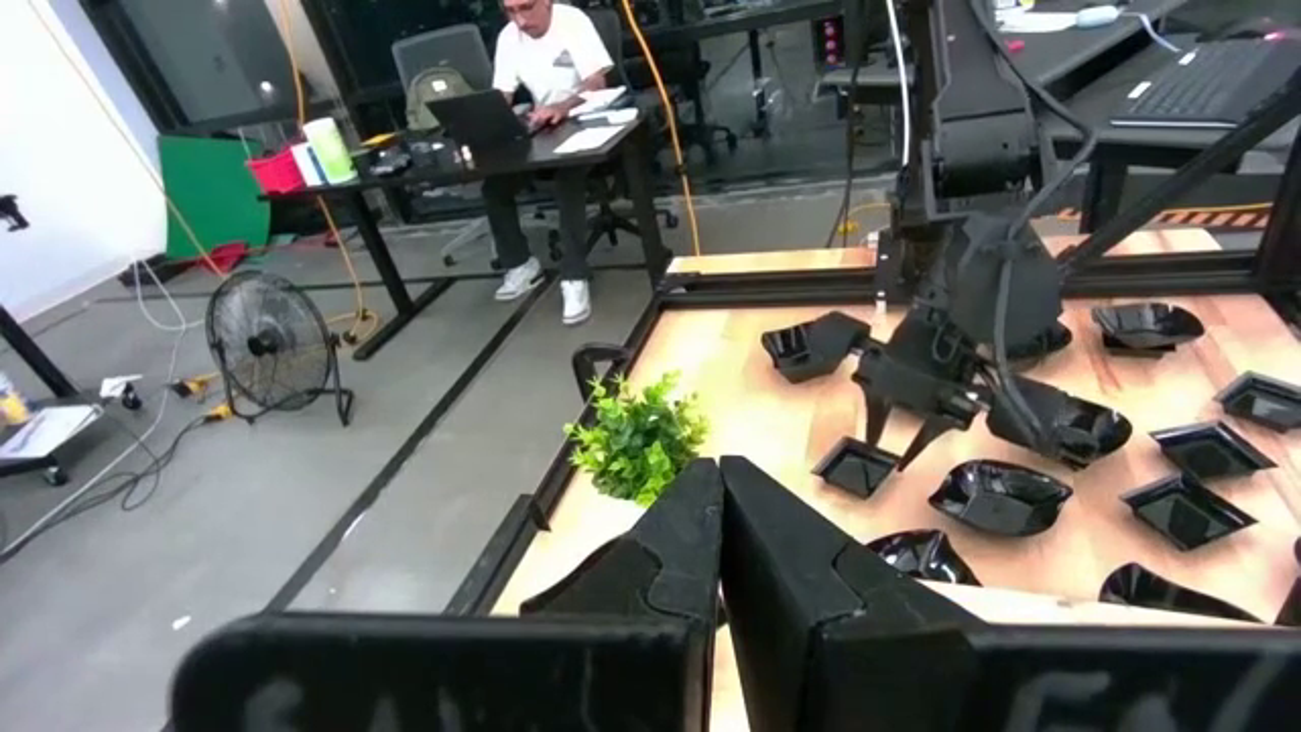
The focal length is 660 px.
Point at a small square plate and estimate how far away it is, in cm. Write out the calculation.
Location: (856, 466)
Opposite edges: (827, 453), (883, 479)
Size in the image = sqrt((883 - 827)**2 + (479 - 453)**2) = 62 px
Physical size ~ 5.5 cm
Distance from the camera = focal length * physical size / size in the image = 660 * 5.5 / 62 = 58.5 cm
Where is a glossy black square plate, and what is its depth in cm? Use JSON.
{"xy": [1175, 505], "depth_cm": 51.0}
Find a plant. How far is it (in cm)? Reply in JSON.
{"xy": [643, 438], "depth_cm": 54.8}
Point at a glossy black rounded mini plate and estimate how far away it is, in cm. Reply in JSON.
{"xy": [997, 497], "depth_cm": 53.2}
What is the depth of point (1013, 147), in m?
0.44
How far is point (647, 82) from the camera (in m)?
3.04
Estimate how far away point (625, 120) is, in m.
2.16
